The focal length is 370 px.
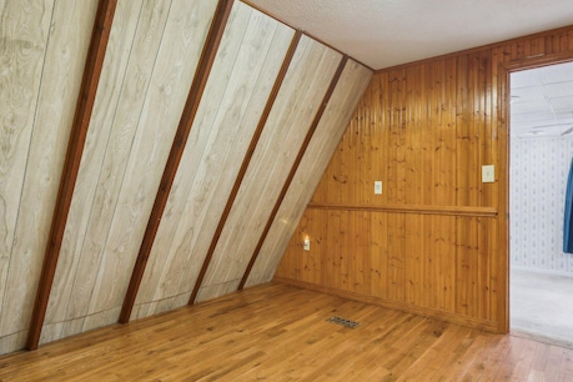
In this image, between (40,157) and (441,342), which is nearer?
(40,157)

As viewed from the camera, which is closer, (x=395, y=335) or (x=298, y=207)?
(x=395, y=335)

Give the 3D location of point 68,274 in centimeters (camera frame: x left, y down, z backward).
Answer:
(144, 55, -259)

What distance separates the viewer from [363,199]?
12.4 feet

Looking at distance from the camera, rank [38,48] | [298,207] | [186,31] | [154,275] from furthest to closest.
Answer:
[298,207], [154,275], [186,31], [38,48]

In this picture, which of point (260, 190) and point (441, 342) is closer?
point (441, 342)

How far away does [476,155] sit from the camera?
3036 millimetres

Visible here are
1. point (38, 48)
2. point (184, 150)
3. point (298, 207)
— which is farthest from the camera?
point (298, 207)

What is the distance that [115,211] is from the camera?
2596 millimetres

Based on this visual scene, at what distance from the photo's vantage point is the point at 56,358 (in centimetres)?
253

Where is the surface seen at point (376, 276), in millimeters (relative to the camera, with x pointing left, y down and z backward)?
(-901, 849, -3652)

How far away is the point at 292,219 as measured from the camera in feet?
13.8

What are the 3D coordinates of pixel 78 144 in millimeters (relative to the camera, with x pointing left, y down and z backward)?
(1134, -257, -2130)

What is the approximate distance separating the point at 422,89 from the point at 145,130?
2403 mm

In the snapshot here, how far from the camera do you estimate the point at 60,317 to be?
2.76 m

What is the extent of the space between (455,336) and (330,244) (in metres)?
1.56

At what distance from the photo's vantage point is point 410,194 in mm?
3430

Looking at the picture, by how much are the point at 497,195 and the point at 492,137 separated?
18.6 inches

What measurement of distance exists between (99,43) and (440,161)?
2.70 metres

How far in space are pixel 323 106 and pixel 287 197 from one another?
1030mm

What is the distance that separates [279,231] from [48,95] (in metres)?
2.61

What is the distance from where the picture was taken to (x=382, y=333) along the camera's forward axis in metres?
2.93

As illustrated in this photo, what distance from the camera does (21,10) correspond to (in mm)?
1763
